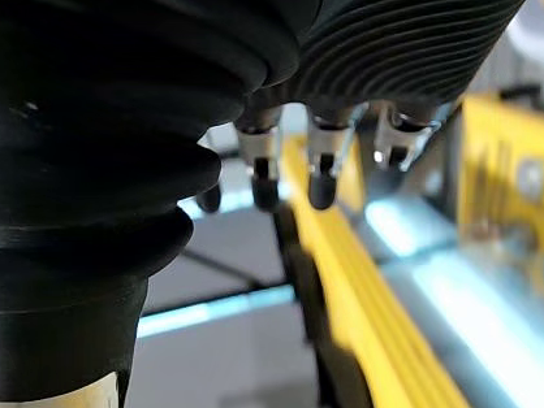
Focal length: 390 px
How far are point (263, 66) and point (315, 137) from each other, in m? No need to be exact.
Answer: Best guess: 0.10 m.
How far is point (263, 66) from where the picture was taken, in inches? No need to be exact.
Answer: It's 3 in away.
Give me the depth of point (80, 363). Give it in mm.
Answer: It's about 62 mm away.
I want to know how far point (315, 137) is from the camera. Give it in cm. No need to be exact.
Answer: 17 cm from the camera.
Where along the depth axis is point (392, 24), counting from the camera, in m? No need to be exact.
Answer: Depth: 0.09 m.
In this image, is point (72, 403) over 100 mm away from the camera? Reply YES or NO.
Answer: NO
